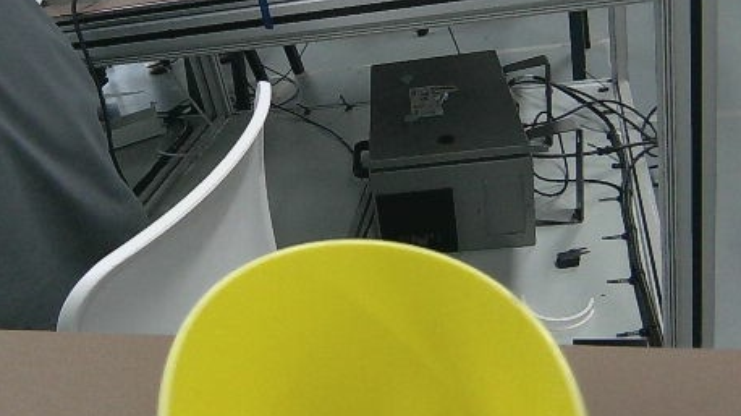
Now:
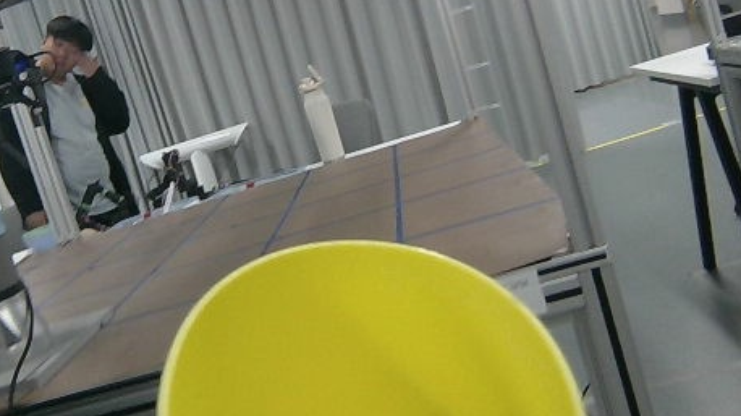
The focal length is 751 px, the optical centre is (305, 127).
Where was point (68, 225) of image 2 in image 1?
out of view
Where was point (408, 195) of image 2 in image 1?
out of view
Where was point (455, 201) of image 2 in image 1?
out of view
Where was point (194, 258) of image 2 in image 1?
out of view
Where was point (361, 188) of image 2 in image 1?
out of view
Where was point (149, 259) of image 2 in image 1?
out of view
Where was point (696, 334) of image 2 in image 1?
out of view
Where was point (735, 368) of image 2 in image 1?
out of view
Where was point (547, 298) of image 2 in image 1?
out of view
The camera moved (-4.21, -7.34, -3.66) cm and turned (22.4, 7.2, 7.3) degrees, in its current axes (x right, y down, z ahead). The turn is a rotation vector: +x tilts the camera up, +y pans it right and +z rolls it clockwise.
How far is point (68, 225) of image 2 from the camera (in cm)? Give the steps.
Same point in image 1: out of view, so can't triangulate
Depth by eye ≈ 218.4 cm
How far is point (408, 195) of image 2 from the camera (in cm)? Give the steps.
Same point in image 1: out of view, so can't triangulate
Depth by eye ≈ 139.2 cm
